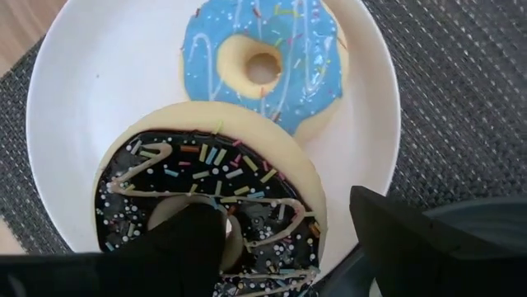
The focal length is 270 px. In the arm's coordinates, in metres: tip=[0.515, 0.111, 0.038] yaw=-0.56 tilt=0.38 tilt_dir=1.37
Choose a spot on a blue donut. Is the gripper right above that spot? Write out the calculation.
Blue donut: at (263, 57)
Where the gripper would land: (290, 196)
Offset right in the image: about -0.014 m
Offset up in the image: about 0.063 m
Image right, in the arm's axes = (cos(yaw), sin(yaw)) = (cos(-0.56), sin(-0.56)) = (0.847, -0.531)
Image up, in the arm's axes = (-sin(yaw), cos(yaw)) = (0.531, 0.847)
Move = offset right * image right + offset up * image up = -0.014 * (0.847, -0.531) + 0.063 * (0.531, 0.847) = (0.022, 0.061) m
Target = tip + move = (0.515, 0.111) + (0.022, 0.061) = (0.537, 0.172) m
Distance to move = sqrt(0.022^2 + 0.061^2) = 0.065 m
Lined up (within 0.02 m)? 0.065 >= 0.02, so no
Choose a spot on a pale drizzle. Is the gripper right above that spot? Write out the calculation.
Pale drizzle: at (163, 194)
Where the gripper would land: (290, 196)
Offset right in the image: about -0.037 m
Offset up in the image: about 0.005 m
Image right, in the arm's axes = (cos(yaw), sin(yaw)) = (cos(-0.56), sin(-0.56)) = (0.847, -0.531)
Image up, in the arm's axes = (-sin(yaw), cos(yaw)) = (0.531, 0.847)
Move = offset right * image right + offset up * image up = -0.037 * (0.847, -0.531) + 0.005 * (0.531, 0.847) = (-0.029, 0.024) m
Target = tip + move = (0.515, 0.111) + (-0.029, 0.024) = (0.486, 0.135) m
Distance to move = sqrt((-0.029)^2 + 0.024^2) = 0.038 m
Lined up (within 0.02 m)? 0.038 >= 0.02, so no
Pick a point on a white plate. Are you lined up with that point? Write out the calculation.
White plate: at (74, 107)
Where the gripper would land: (290, 196)
Offset right in the image: about -0.126 m
Offset up in the image: about 0.043 m
Image right, in the arm's axes = (cos(yaw), sin(yaw)) = (cos(-0.56), sin(-0.56)) = (0.847, -0.531)
Image up, in the arm's axes = (-sin(yaw), cos(yaw)) = (0.531, 0.847)
Move = offset right * image right + offset up * image up = -0.126 * (0.847, -0.531) + 0.043 * (0.531, 0.847) = (-0.084, 0.103) m
Target = tip + move = (0.515, 0.111) + (-0.084, 0.103) = (0.431, 0.214) m
Distance to move = sqrt((-0.084)^2 + 0.103^2) = 0.133 m
Lined up (within 0.02 m)? 0.133 >= 0.02, so no
